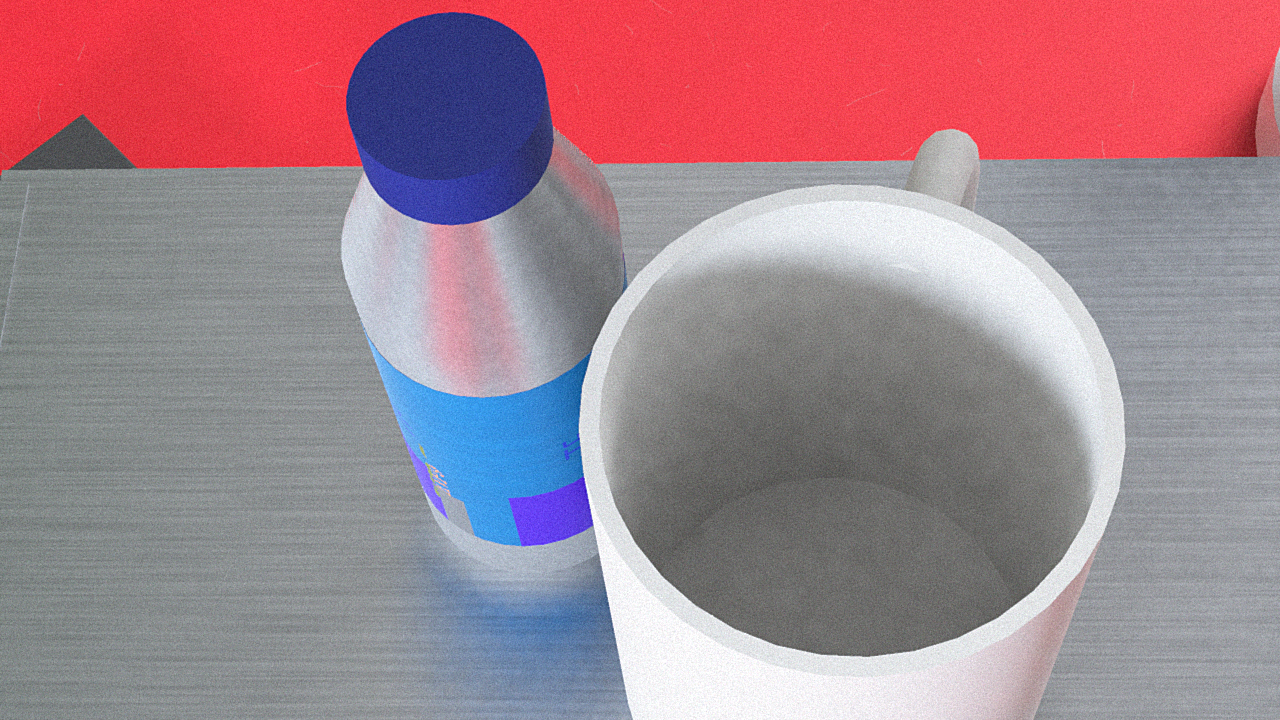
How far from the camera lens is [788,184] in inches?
18.28

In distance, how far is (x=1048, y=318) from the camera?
1.077 feet

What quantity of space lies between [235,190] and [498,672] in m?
0.130

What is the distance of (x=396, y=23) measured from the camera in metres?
0.761

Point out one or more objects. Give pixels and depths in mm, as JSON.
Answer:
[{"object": "mug", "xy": [849, 458], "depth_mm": 418}]

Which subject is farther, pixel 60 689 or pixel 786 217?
pixel 60 689

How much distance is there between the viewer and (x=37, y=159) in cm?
68.2

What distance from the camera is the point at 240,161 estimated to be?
0.738 metres

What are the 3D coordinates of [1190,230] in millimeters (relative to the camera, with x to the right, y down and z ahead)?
(118, -28, 454)

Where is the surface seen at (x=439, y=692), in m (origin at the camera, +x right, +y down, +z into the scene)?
(-0.040, 0.066, 0.416)

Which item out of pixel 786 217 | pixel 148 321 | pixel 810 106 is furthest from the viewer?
pixel 810 106

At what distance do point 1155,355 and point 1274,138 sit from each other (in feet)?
0.913

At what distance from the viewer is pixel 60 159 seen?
0.682 m

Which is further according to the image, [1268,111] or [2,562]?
[1268,111]

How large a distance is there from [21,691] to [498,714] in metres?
0.096

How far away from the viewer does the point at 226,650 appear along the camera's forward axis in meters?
0.422

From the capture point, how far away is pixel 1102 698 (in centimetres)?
40.8

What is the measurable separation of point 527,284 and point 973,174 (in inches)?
3.39
